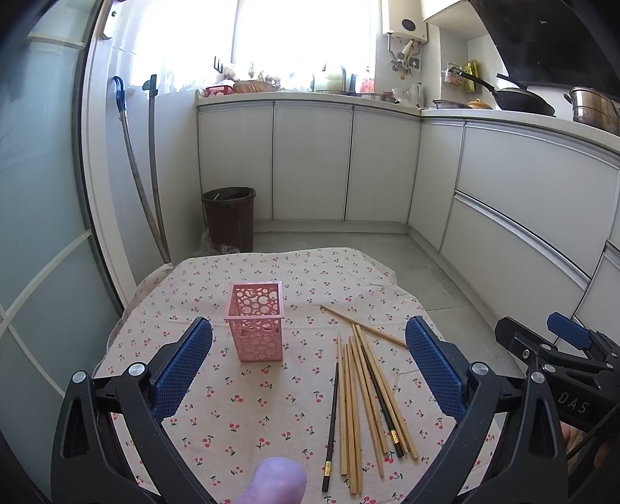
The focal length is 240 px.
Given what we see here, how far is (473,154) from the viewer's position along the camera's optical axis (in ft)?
2.424

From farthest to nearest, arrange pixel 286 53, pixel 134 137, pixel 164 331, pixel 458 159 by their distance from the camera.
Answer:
pixel 286 53
pixel 458 159
pixel 134 137
pixel 164 331

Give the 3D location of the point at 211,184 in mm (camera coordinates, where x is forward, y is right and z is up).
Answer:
(1179, -532, 370)

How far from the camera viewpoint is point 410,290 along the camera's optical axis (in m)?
0.940

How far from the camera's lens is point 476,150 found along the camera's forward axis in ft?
2.353

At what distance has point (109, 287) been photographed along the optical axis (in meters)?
0.360

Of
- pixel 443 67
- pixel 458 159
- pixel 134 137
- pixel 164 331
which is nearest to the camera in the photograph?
pixel 164 331

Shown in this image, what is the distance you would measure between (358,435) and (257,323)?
196 mm

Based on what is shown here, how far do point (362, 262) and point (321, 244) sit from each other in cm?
69.7

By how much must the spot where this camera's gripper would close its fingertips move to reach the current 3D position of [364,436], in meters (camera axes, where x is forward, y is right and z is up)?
(0.097, 0.068, -0.193)

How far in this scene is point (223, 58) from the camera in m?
1.154

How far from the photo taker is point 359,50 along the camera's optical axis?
4.305 feet

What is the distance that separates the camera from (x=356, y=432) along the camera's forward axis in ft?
0.755

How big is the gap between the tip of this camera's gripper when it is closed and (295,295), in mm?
345

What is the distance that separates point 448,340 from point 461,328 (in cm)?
10.1

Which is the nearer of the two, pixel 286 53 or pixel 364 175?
pixel 364 175

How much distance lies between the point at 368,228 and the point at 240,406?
1268mm

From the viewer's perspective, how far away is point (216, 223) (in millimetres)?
1007

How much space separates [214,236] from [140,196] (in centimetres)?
54.7

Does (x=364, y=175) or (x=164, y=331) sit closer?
(x=164, y=331)

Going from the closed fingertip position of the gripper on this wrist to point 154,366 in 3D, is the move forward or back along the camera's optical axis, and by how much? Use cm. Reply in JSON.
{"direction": "back", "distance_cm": 6.3}

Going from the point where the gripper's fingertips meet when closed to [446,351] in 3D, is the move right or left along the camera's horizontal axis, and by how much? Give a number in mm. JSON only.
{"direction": "right", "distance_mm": 55}

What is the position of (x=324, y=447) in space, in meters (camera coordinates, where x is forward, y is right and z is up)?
(0.216, 0.018, -0.234)

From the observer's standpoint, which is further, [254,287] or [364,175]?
[364,175]

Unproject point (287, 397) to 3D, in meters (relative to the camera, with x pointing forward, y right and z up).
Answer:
(0.282, -0.030, -0.196)

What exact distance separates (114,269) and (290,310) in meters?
0.381

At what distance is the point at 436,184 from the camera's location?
1041 mm
